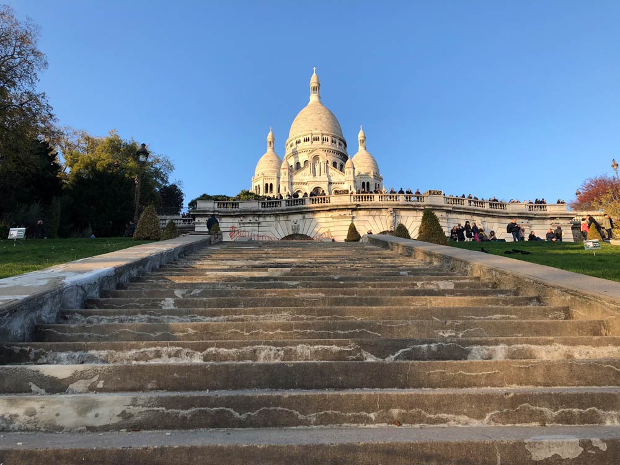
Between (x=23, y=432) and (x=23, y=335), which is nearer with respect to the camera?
(x=23, y=432)

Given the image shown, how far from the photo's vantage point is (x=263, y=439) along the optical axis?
7.45ft

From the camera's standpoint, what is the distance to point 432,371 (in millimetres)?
2873

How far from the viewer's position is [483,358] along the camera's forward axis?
10.9 feet

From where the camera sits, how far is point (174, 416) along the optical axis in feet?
8.21

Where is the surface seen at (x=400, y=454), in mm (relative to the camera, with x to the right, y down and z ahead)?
(487, 1188, 2146)

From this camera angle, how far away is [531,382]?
9.36ft

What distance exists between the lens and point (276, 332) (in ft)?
11.9

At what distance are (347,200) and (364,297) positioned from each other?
2009 centimetres

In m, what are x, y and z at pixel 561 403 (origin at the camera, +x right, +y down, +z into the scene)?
(1.61, 1.10, 2.56)

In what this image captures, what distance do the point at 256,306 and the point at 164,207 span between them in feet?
159

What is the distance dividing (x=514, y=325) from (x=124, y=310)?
156 inches

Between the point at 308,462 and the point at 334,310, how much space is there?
2200mm

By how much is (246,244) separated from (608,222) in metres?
14.1

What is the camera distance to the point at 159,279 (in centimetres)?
608

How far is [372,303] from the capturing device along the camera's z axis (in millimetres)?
4617

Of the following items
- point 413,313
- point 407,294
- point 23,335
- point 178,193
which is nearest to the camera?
point 23,335

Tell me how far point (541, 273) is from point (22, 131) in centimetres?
2194

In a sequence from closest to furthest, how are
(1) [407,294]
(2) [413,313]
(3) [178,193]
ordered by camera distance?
(2) [413,313], (1) [407,294], (3) [178,193]

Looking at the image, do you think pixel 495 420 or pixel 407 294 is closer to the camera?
pixel 495 420

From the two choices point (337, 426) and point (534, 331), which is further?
point (534, 331)

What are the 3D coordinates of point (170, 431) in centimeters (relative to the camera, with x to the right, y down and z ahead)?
(-84, 120, 242)

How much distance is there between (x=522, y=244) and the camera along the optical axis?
48.5 ft
